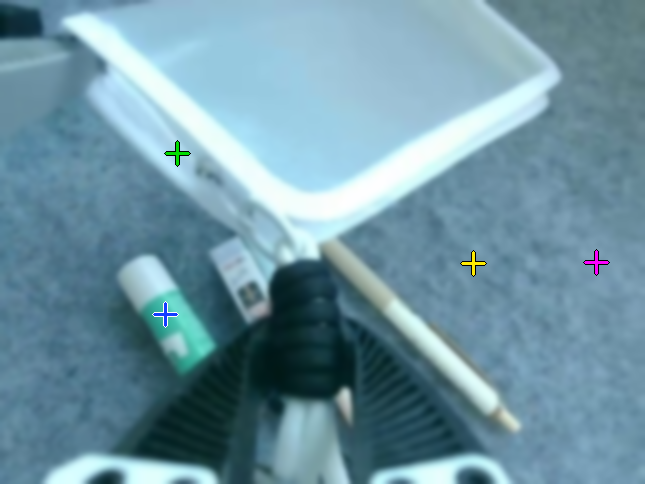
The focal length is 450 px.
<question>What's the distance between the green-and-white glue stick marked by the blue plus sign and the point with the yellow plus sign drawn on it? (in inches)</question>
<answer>5.7 inches</answer>
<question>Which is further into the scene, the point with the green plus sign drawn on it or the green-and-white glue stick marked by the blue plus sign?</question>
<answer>the green-and-white glue stick marked by the blue plus sign</answer>
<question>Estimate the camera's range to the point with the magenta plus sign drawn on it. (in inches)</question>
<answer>8.9 inches</answer>
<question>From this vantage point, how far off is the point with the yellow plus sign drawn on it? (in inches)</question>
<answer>8.8 inches</answer>
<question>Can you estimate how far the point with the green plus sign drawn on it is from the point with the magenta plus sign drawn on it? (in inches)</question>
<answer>7.9 inches</answer>
